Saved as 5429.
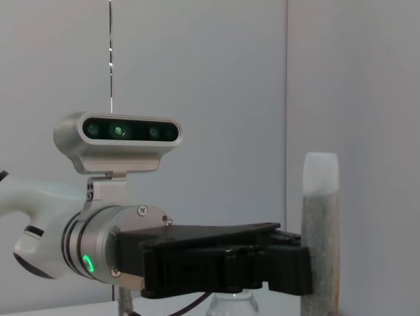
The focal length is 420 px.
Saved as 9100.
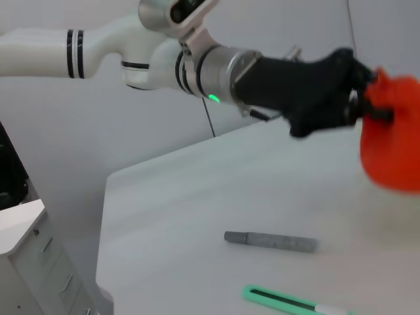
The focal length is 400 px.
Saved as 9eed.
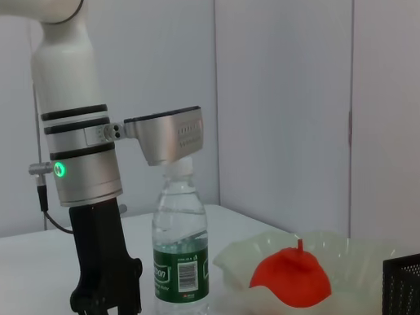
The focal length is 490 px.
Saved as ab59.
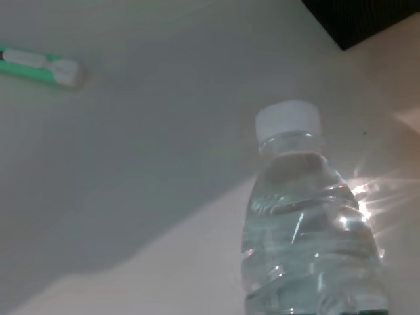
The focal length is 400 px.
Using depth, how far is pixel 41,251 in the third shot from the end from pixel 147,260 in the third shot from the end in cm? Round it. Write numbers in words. one hundred one centimetres
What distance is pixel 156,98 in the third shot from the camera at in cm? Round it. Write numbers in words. one hundred centimetres
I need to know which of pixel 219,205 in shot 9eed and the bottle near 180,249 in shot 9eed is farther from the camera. pixel 219,205 in shot 9eed
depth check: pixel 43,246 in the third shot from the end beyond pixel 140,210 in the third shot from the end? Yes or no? yes
